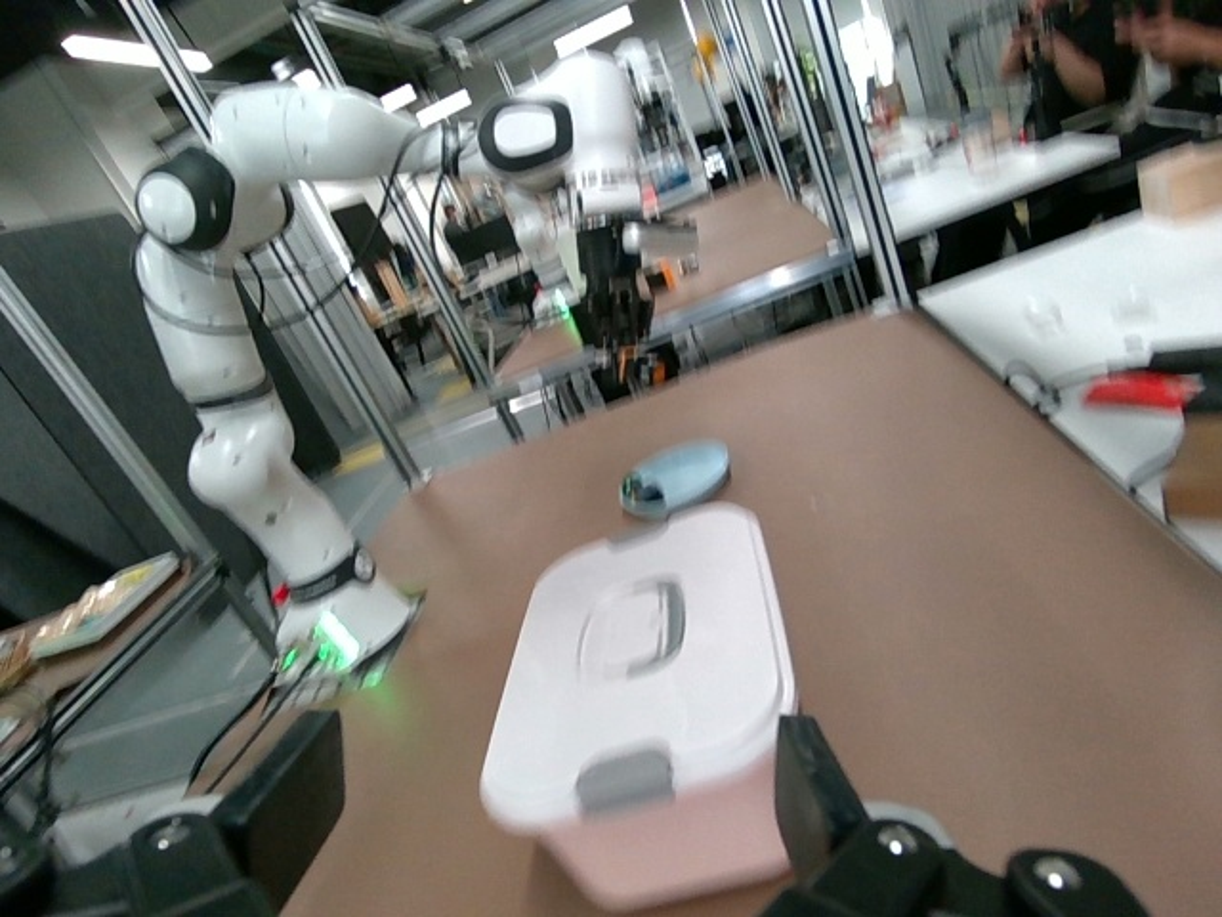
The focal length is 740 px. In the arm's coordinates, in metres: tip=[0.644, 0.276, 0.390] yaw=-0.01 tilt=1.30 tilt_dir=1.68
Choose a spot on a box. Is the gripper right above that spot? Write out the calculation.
Box: at (652, 705)
Spot straight below the gripper: below the image
Offset right in the image ~ -0.067 m
Offset up in the image ~ 0.290 m
Image right, in the arm's axes = (cos(yaw), sin(yaw)) = (cos(-0.01), sin(-0.01)) = (1.000, -0.010)
Image up, in the arm's axes = (-sin(yaw), cos(yaw)) = (0.010, 1.000)
Move = offset right * image right + offset up * image up = -0.067 * (1.000, -0.010) + 0.290 * (0.010, 1.000) = (-0.064, 0.291) m
Target = tip + move = (0.644, 0.276) + (-0.064, 0.291) = (0.580, 0.567) m
Length of the move = sqrt((-0.064)**2 + 0.291**2) = 0.298 m
Lined up (within 0.02 m)? 0.298 >= 0.02, so no
